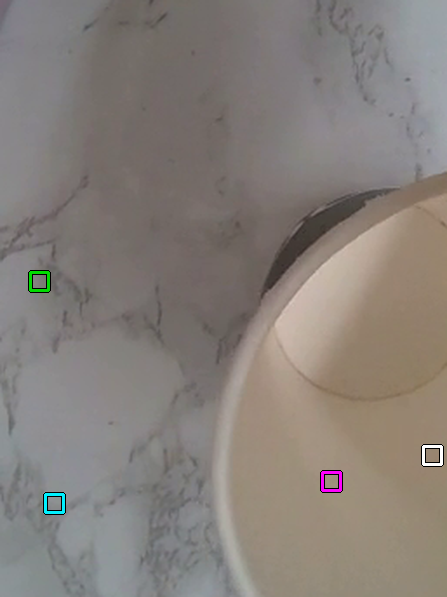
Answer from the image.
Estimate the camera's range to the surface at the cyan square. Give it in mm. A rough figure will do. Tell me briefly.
Looks like 221 mm.
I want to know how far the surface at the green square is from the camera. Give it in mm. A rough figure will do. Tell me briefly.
About 207 mm from the camera.
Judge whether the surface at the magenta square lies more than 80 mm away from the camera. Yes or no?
yes
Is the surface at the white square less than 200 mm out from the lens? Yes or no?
yes
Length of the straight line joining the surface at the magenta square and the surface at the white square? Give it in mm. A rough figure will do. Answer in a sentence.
That's roughly 32 mm.
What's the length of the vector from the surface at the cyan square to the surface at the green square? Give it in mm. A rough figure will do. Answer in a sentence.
The distance is about 69 mm.
